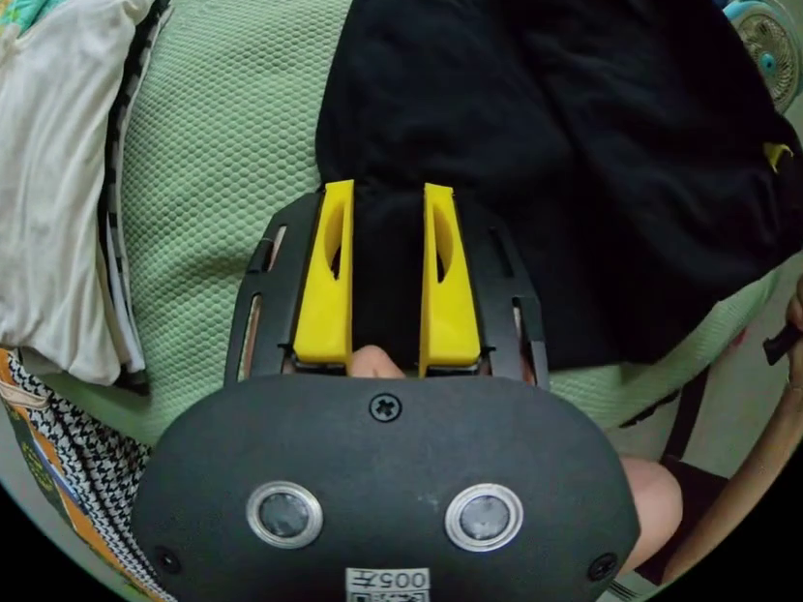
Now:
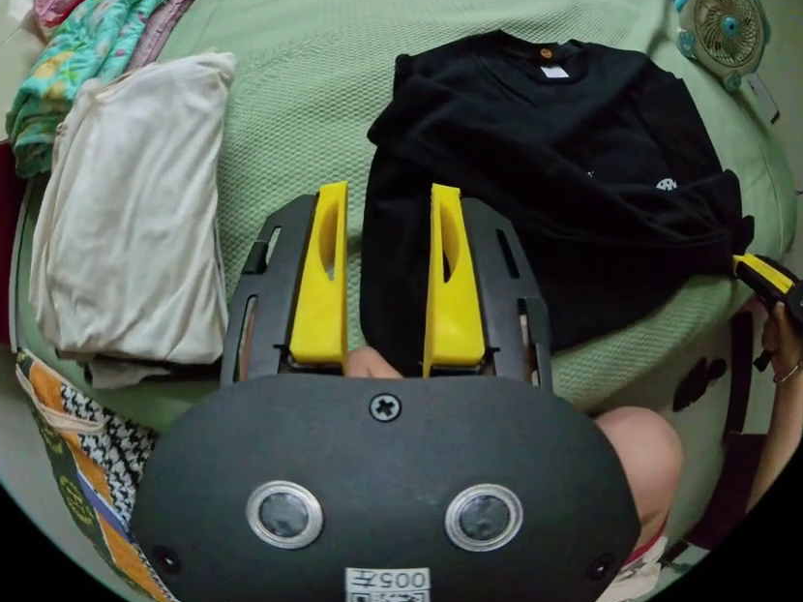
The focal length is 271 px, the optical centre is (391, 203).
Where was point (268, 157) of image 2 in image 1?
[181, 117]
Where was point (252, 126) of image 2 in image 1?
[172, 73]
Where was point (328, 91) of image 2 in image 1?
[274, 29]
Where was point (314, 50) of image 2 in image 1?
out of view
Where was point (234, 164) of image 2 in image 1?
[144, 124]
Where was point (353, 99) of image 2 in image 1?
[306, 42]
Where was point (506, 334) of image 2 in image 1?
on the gripper
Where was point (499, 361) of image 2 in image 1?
on the gripper
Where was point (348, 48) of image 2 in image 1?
out of view
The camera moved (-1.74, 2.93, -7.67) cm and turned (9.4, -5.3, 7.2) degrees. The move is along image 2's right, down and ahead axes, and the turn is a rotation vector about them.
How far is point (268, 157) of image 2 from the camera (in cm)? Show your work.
In image 1: (181, 117)
Lens distortion: too large to triangulate
Estimated depth: about 24.9 cm
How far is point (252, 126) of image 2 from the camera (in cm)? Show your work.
In image 1: (172, 73)
Lens distortion: too large to triangulate
Estimated depth: about 26.4 cm
